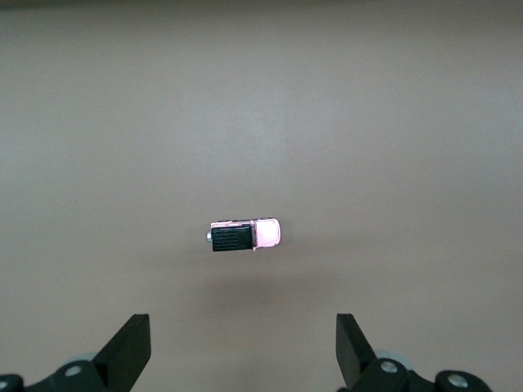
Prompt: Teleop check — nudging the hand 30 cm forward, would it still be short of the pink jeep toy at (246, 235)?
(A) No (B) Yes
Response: (B)

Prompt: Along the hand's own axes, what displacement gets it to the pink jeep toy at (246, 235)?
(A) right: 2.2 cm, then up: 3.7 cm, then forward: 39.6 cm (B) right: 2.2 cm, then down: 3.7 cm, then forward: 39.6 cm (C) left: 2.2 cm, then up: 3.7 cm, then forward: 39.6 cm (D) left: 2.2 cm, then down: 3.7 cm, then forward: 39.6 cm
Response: (D)

